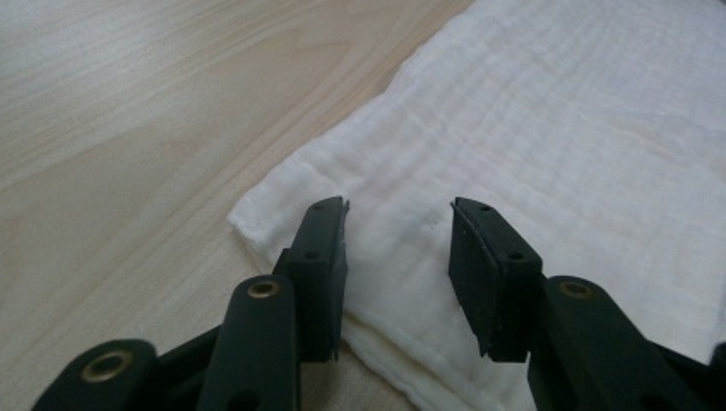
I'd like the distance from the camera to the spot at <267, 309>.
6.2 centimetres
Say the depth of the spot at <309, 250>.
7.3 centimetres
between the spot at <493, 137> and the spot at <77, 221> which is further from camera
the spot at <493, 137>
